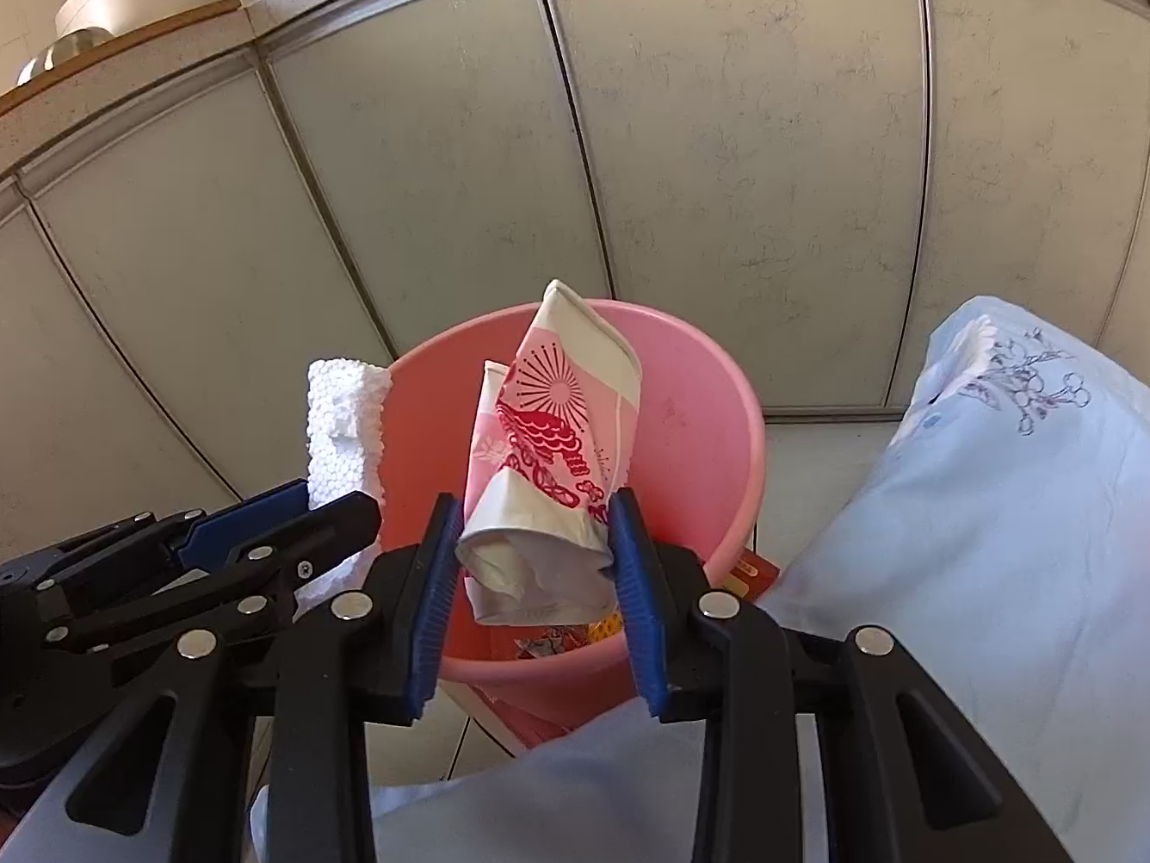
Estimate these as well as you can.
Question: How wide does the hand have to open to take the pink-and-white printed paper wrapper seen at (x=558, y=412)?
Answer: 1.6 inches

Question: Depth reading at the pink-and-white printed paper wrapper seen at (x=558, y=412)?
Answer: 5.2 inches

